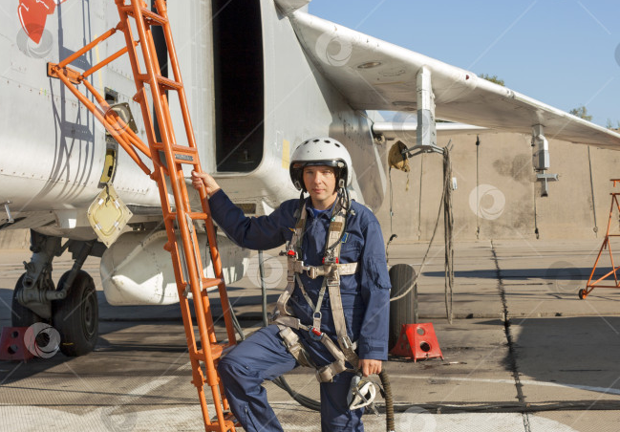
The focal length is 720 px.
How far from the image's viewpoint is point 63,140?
183 inches

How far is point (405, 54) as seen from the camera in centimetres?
735

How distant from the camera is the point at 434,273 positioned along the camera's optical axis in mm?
15162

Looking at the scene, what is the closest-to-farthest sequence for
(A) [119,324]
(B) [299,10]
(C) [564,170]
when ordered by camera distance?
(B) [299,10] < (A) [119,324] < (C) [564,170]

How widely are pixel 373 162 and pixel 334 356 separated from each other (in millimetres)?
7122

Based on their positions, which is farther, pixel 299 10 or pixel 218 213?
pixel 299 10

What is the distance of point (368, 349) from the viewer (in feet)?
10.8

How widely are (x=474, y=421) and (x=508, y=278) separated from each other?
9.15 metres

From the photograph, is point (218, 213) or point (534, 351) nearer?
point (218, 213)

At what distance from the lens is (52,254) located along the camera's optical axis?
7168mm

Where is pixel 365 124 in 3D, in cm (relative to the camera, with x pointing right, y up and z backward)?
(75, 124, -980)

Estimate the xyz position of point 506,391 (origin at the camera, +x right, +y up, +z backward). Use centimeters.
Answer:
(150, -134, -548)

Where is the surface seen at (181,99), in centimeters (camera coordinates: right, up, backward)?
(-78, 70, -434)

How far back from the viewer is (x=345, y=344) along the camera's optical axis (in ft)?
10.9

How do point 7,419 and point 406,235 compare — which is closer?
point 7,419

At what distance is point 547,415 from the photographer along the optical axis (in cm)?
483

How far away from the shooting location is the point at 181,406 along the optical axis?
17.8 feet

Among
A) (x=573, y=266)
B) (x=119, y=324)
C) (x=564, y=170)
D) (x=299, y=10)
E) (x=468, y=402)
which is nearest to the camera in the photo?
(x=468, y=402)

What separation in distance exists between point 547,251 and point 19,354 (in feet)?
50.9

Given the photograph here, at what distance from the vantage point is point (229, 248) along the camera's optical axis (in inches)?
293

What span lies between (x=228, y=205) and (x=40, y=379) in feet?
12.3

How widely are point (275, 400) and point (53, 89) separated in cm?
279

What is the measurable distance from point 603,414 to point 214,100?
3.84m
